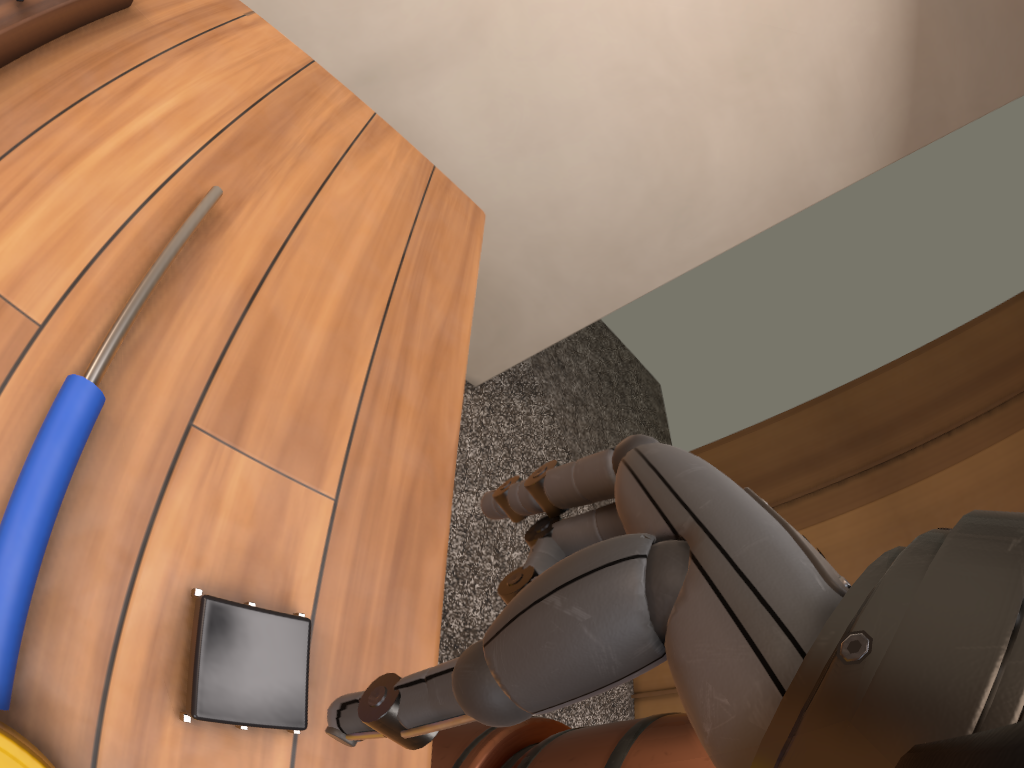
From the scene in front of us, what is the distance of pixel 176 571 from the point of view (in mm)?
189

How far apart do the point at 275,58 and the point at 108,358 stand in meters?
0.390

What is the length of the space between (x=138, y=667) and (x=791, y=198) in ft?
4.766

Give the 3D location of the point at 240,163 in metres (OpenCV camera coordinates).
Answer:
(-0.210, -0.171, 0.319)

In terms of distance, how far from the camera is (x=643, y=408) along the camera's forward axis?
307.0 centimetres

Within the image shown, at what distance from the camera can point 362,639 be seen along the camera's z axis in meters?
0.254

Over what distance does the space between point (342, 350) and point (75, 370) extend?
7.34 inches

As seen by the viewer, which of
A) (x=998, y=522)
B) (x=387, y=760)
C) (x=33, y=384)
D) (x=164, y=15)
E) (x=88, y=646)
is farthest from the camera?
(x=164, y=15)

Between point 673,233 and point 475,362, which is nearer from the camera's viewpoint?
point 673,233

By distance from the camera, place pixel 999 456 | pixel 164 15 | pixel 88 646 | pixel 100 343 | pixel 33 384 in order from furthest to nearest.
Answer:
pixel 999 456
pixel 164 15
pixel 100 343
pixel 33 384
pixel 88 646

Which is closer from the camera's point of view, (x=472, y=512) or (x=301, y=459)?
(x=301, y=459)

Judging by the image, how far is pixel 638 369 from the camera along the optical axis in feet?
10.858

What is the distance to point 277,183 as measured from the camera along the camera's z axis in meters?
0.345

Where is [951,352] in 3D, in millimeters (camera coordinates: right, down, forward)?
(1782, -128, 1457)

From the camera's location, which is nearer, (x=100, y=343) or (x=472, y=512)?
(x=100, y=343)

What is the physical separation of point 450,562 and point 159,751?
122.7cm

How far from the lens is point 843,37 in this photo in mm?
752

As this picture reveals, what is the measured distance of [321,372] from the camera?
31.6 centimetres

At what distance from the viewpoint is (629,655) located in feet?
0.228

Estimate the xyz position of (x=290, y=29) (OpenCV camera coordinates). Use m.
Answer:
(-0.484, -0.774, 0.817)

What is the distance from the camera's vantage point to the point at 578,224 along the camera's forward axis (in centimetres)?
122.7

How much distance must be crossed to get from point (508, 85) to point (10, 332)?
1.037m

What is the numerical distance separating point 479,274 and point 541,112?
0.500 meters
